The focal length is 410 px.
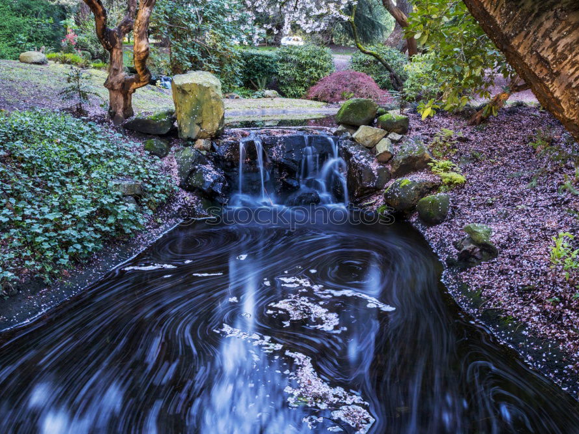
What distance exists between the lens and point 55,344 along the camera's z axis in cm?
433

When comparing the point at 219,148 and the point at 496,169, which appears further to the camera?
the point at 219,148

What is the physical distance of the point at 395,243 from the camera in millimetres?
7108

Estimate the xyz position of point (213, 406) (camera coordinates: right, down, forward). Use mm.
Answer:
(-657, 1638, 3579)

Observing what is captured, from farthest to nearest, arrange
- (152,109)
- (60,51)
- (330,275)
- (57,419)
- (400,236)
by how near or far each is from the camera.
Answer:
(60,51), (152,109), (400,236), (330,275), (57,419)

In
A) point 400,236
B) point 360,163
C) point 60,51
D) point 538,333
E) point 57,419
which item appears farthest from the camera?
point 60,51

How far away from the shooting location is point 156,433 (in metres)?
3.27

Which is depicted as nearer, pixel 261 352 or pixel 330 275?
pixel 261 352

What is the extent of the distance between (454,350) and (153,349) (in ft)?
10.3

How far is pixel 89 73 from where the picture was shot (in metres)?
14.5

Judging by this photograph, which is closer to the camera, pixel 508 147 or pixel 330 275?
pixel 330 275

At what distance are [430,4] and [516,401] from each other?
344 centimetres

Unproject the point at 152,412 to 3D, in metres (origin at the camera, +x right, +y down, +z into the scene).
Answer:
(-1.16, 1.65, 3.48)

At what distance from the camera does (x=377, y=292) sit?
5.52 m

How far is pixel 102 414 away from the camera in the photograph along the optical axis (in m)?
3.49

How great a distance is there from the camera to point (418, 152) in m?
8.78

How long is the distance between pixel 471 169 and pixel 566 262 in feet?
13.8

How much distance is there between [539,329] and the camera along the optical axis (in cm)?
428

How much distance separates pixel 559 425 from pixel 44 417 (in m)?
4.23

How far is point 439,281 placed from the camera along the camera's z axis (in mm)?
5796

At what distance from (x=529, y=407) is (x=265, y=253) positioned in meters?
4.14

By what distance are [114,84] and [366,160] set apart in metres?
5.89

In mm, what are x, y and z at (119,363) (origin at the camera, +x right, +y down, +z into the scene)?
(-1676, 1445, 4070)
